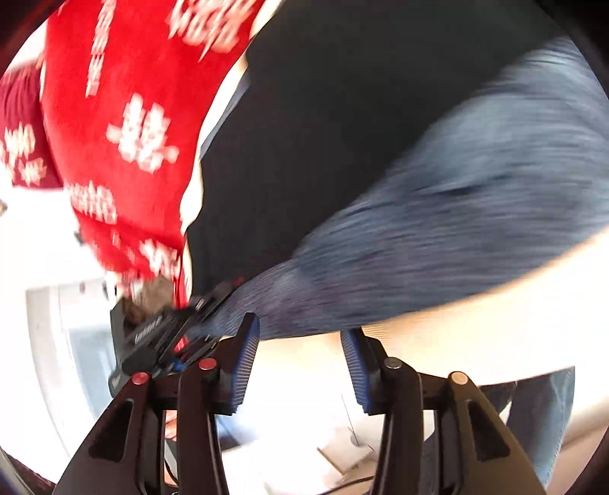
Camera distance of pixel column 118, row 203? Answer: About 646 mm.
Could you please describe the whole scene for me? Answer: The view is tilted and shows dark gripper jaws in front of a light surface, with blue denim-like fabric and a black area stretching across the middle and right. Someone in a red knitted garment with a pale pattern is at the upper left, near another black gripper-like device. The background is bright and washed out, and some of the fabric is blurred by motion.
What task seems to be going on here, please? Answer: Handling or folding denim-like fabric
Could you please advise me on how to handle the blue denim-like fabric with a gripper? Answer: Pinch it gently by an edge and move it slowly so that it doesn't bunch up or slip.
please estimate depth for the point seen at column 133, row 114 Answer: The point seen at column 133, row 114 sits about 360 mm away.
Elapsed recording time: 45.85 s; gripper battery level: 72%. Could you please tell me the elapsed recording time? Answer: The elapsed recording time is 45.85 s.
Estimate the true distance between pixel column 118, row 203 and the point seen at column 133, row 114. Answer: Just about 419 mm.
